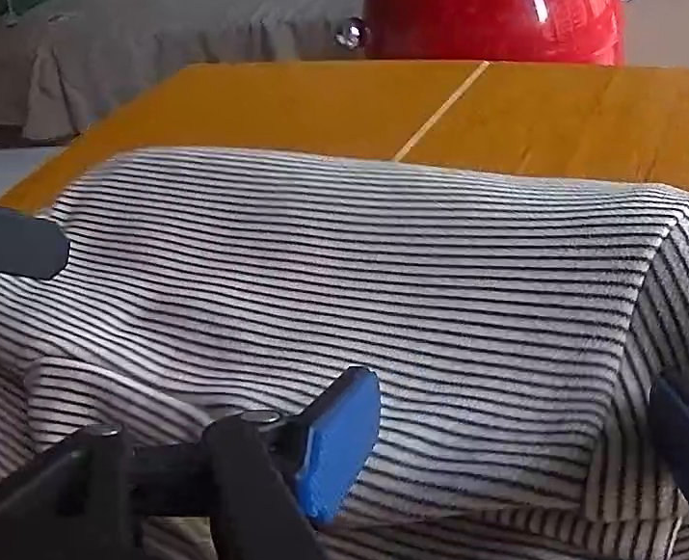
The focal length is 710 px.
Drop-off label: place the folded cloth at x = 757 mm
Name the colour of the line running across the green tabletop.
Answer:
The tabletop is orange-brown rather than green, and the line on it is pale.
Estimate the distance from the camera to the spot at pixel <338, 0>. [cm]
Answer:
114.3 centimetres
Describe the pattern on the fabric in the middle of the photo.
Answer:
Thin dark stripes on white
Determine the distance from the point at <494, 0> to the spot at pixel <48, 97>. [cm]
Answer:
129.1 centimetres
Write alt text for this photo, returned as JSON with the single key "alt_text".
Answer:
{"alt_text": "A gripper with blue-tipped fingers in front of fabric draped over a wooden surface, with a shiny red object behind."}
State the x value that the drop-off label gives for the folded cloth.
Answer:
The label gives an x value of 757 mm.
Estimate how far from the lens the point at <494, 0> is. [cm]
Answer:
58.0 centimetres
